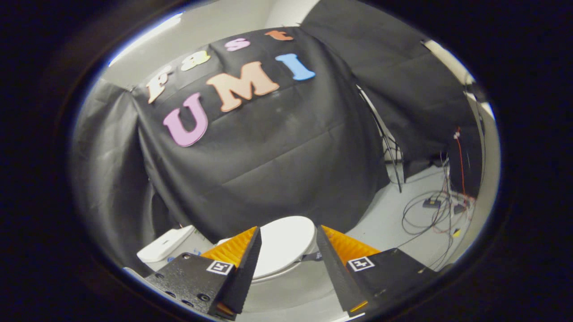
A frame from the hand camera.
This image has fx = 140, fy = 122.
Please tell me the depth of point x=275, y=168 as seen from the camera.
The camera is 718 millimetres from point x=275, y=168.
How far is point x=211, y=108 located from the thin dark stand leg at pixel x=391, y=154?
Estimated: 1230 millimetres.
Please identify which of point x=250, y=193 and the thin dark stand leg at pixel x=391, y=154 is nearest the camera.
Looks like point x=250, y=193.
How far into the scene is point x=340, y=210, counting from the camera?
The depth is 774 millimetres.
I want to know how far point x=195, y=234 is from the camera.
Somewhere near 401 millimetres.
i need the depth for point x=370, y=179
Point x=370, y=179 sits about 830 millimetres away.
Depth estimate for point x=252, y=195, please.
It's 713 millimetres away.
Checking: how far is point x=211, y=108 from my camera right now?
681 millimetres.
